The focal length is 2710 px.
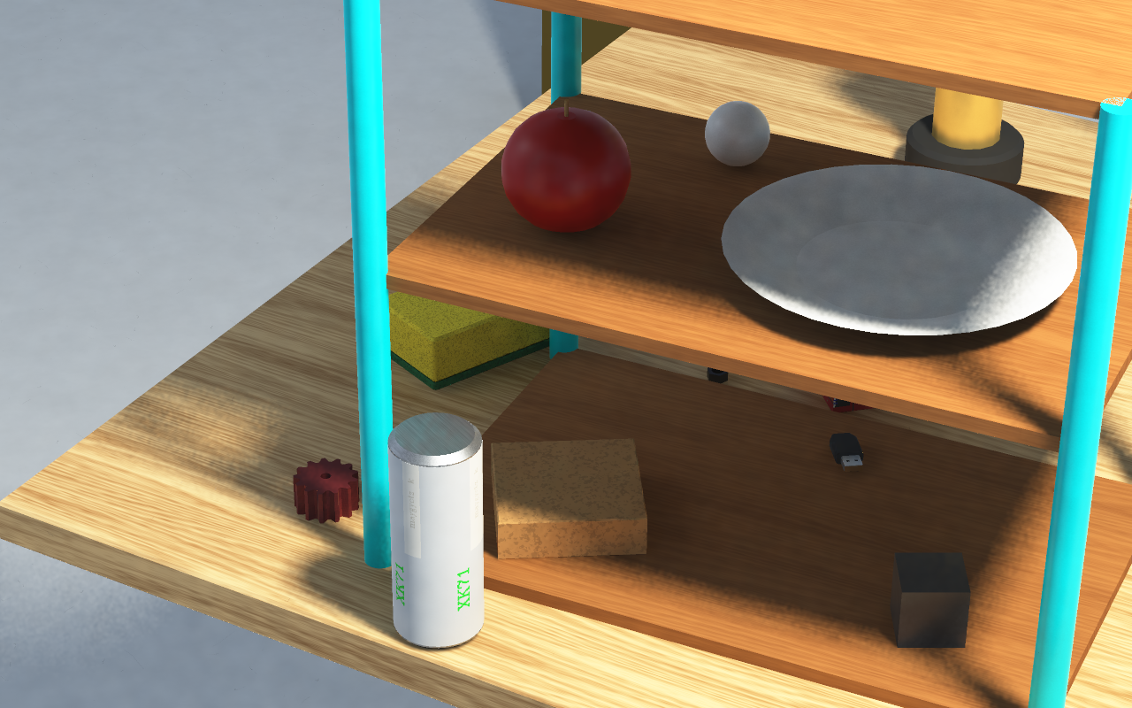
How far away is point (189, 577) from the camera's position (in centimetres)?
163.8

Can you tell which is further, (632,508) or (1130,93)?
(632,508)

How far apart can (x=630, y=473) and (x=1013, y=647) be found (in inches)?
10.24

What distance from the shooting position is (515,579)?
1617 mm

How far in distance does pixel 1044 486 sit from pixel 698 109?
1.932ft

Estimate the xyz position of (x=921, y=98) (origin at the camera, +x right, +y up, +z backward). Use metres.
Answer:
(0.289, 0.208, -2.205)

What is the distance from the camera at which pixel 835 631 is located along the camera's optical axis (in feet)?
5.166

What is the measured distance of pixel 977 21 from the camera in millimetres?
1381

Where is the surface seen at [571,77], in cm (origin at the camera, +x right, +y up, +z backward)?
(0.4, 17.7, -173.6)

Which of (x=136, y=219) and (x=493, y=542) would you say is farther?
(x=136, y=219)

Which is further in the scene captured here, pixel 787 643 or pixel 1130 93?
pixel 787 643

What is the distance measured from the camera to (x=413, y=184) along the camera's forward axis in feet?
13.091

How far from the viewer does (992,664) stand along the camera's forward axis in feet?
5.083

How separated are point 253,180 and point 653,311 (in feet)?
8.366

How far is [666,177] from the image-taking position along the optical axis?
5.404 feet

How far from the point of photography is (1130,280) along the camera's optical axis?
154.2 centimetres

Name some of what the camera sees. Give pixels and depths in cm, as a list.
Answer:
- block [929, 600]: 154.5 cm
- ball [737, 134]: 163.4 cm

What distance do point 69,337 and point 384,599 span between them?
2.075 metres
